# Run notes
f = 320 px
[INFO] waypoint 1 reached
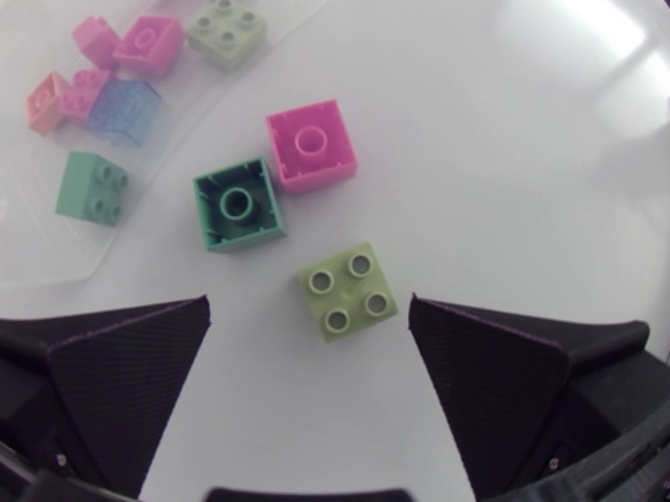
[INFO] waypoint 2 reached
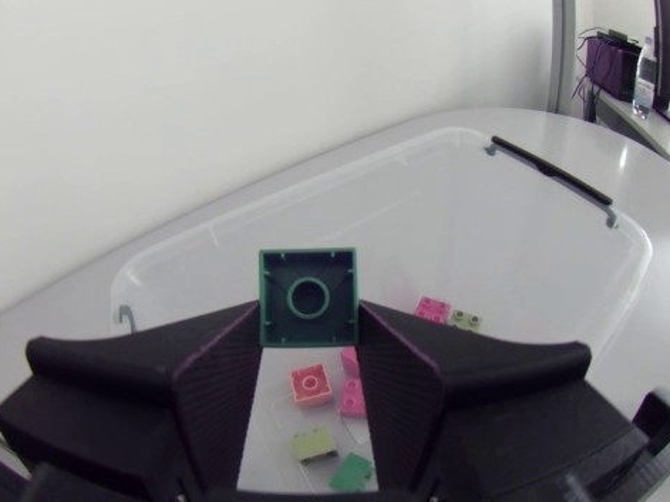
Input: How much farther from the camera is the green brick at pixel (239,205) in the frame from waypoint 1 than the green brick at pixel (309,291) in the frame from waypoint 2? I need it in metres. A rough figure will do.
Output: 0.03 meters
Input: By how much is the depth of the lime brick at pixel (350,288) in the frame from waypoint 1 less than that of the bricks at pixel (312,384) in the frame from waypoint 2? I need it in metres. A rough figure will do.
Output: 0.13 meters
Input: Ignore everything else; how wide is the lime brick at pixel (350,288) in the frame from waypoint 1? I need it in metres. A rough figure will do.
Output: 0.03 meters
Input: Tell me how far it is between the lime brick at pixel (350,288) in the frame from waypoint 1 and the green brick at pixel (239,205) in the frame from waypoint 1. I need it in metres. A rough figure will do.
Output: 0.06 meters
